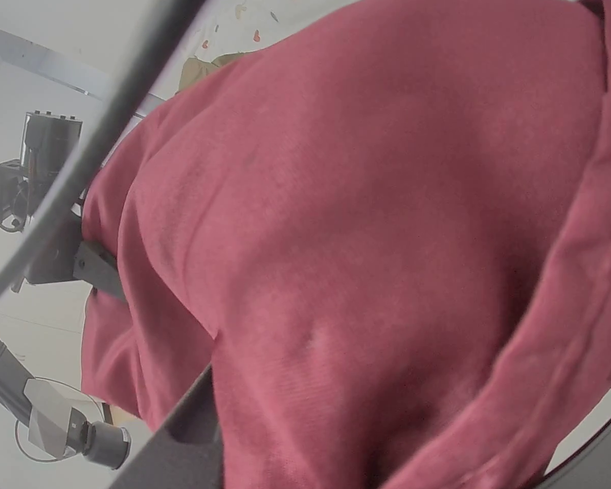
Operator: how far away is point (x=207, y=40) from the camera in this shot
[centimeters] Format: JSON
Robot: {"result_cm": 91.2}
Operator: Give me the direct distance from point (x=59, y=322) to point (x=207, y=40). [centimeters] Format: JSON
Robot: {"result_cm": 278.7}
Operator: Compute the depth difference, point (x=59, y=322) minus point (x=98, y=354). [centimeters] Format: JSON
Robot: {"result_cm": 174.5}
Operator: Could you estimate how far point (x=96, y=12) is from the camera in centimeters? Format: JSON
Robot: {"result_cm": 89.8}
Operator: Give me the depth of point (x=63, y=296). [centimeters] Format: JSON
Robot: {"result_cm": 194.0}
Operator: Based on this photo, what's the distance between point (x=63, y=296) and point (x=93, y=37) in centimeters? Format: JSON
Robot: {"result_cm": 235.0}
Operator: Distance from camera: which is greater, point (x=35, y=154) or point (x=93, y=37)? Format: JSON
Robot: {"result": "point (x=93, y=37)"}
